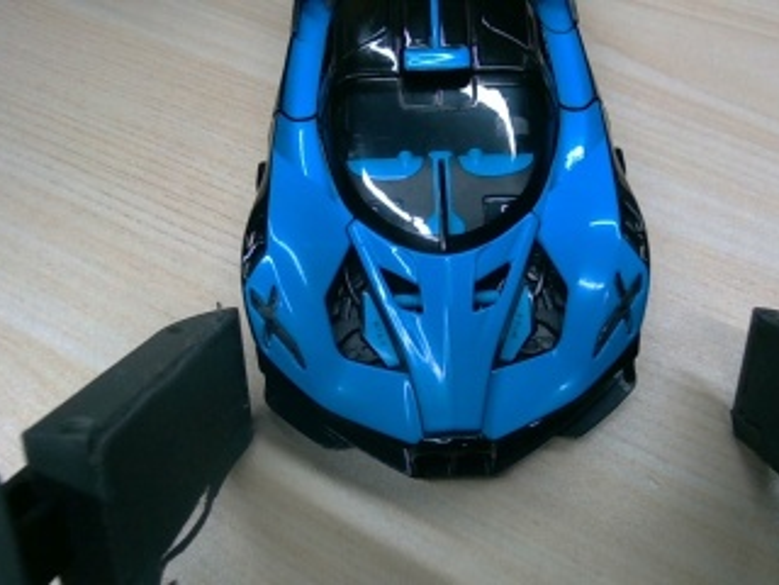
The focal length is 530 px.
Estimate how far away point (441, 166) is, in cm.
8.4
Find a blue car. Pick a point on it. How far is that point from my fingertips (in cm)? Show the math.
Where the fingertips would meet: pixel (486, 323), depth ≈ 11.2 cm
Blue car: pixel (446, 249), depth ≈ 8.7 cm
Ahead = object depth − fingertip depth = 8.7 − 11.2 = -2.5 cm
Right of the fingertips ≈ -0.8 cm
Down from the fingertips ≈ -1.3 cm
Straight-line distance = √(ahead² + right² + down²) = √((-2.5)² + (-0.8)² + (-1.3)²) = 2.9 cm
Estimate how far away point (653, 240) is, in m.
0.12
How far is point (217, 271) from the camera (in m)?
0.11
